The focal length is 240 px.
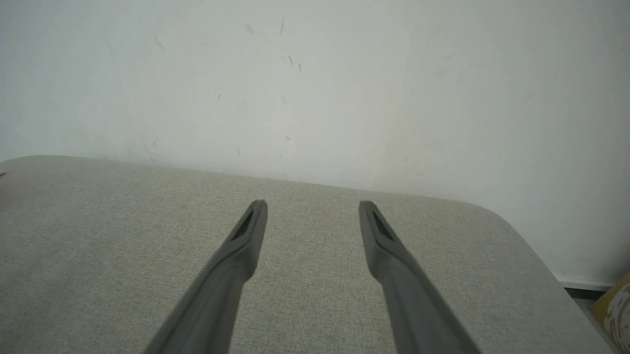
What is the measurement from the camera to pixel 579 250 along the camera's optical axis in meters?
0.604

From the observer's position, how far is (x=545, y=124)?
1.507 feet

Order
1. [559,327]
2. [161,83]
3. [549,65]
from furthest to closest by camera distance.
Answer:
[161,83], [549,65], [559,327]

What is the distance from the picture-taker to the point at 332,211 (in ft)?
1.282

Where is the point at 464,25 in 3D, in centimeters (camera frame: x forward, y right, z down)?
(39.8, 25.5, -25.5)

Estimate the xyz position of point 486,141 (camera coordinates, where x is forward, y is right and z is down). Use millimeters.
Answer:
(497, 359, -72)

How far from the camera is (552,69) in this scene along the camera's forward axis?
40.8 centimetres

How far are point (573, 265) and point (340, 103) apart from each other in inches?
30.78

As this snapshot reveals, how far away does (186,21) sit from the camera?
1.521 ft

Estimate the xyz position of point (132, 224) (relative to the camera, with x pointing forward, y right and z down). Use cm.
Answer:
(32.5, -24.6, 6.6)

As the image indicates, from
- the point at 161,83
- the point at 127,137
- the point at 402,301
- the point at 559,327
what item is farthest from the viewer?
the point at 127,137

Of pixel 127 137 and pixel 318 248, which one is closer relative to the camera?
pixel 318 248

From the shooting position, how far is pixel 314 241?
32.5 cm

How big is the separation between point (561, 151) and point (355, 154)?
42.6 centimetres

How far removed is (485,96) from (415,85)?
0.133 meters

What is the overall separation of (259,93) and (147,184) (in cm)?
27.7

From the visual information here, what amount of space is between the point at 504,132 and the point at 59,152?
3.879 feet

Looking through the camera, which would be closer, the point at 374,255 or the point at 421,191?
the point at 374,255

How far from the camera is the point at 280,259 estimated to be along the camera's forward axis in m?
0.293

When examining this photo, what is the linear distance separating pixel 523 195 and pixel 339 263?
524 mm

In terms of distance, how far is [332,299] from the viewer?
0.841 ft

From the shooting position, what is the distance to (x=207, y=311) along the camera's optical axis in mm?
64
